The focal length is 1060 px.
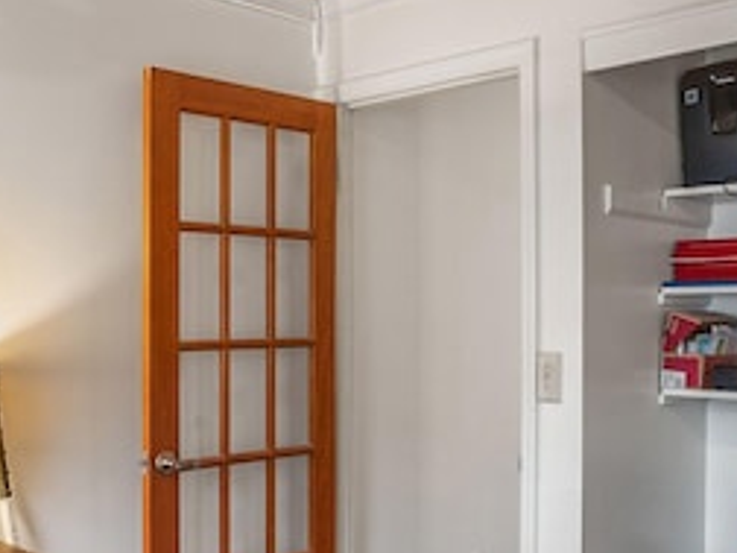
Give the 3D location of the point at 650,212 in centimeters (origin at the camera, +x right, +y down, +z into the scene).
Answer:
(84, -19, 323)

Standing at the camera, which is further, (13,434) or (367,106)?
(367,106)

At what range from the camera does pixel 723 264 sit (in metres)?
3.18

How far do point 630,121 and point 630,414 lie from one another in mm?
852

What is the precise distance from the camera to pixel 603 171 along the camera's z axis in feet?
10.0

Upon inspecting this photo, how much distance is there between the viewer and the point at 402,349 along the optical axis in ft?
12.9

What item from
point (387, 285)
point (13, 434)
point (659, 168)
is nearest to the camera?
point (13, 434)

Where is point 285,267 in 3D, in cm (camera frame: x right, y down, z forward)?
(-28, -3, 349)

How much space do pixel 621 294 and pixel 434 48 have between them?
3.14 feet

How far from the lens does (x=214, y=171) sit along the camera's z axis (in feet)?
10.8

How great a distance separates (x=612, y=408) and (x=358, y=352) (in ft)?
3.39

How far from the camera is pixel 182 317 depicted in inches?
125

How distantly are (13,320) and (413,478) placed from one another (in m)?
1.73

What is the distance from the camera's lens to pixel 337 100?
364 cm

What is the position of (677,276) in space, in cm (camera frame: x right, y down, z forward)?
(94, 1, 330)

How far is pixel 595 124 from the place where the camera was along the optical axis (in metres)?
3.03

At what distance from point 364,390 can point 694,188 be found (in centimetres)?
130

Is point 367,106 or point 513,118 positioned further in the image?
point 513,118

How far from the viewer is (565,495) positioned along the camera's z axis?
2.96 m

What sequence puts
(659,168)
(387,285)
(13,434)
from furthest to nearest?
1. (387,285)
2. (659,168)
3. (13,434)

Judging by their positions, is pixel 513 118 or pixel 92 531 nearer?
pixel 92 531

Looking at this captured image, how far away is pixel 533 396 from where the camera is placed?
3036mm

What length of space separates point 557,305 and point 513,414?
1.48 m
